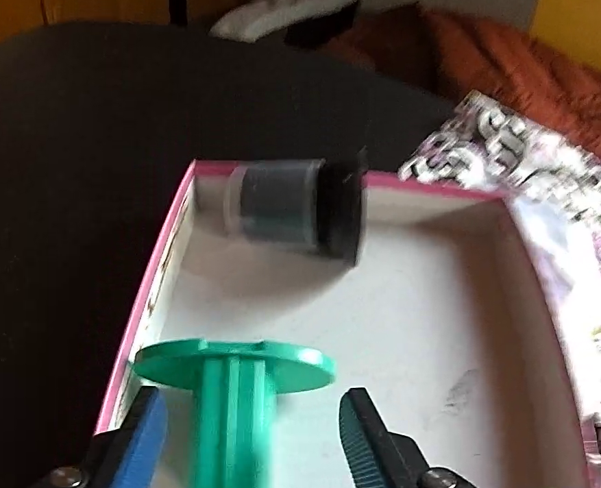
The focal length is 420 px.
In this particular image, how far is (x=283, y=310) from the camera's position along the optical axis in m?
0.199

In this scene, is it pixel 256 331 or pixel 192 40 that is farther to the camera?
pixel 192 40

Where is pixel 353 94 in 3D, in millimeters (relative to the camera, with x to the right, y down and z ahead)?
(52, -139, 376)

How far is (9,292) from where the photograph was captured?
0.643 feet

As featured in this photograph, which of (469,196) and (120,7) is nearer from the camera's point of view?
(469,196)

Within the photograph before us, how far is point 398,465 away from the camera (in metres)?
0.080

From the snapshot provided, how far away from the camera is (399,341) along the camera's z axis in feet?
0.630

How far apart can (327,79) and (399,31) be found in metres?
0.389

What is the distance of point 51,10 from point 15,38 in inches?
8.46

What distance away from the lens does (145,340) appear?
0.545ft

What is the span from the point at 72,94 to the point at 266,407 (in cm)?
37.9

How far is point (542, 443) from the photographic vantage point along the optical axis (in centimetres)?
15.4

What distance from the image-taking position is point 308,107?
1.150 ft

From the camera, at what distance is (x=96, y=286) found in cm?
20.5

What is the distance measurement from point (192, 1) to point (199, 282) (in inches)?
43.46

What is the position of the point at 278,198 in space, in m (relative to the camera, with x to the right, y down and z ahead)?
(-0.010, -0.021, 0.198)

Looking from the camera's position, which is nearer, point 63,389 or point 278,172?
point 63,389
